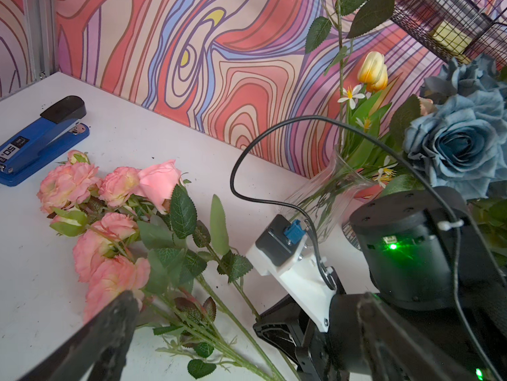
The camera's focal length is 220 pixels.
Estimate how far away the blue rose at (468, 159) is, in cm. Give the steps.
Physical span ≈ 8.5 cm
Edges: (466, 97), (470, 198)
Apparent span = √((470 - 466)² + (198 - 97)²) = 101 px
Depth = focal length × physical span / apparent span = 220 × 8.5 / 101 = 18.5 cm
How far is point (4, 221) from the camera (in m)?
0.257
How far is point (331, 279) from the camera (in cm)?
21.5
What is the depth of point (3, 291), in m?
0.219
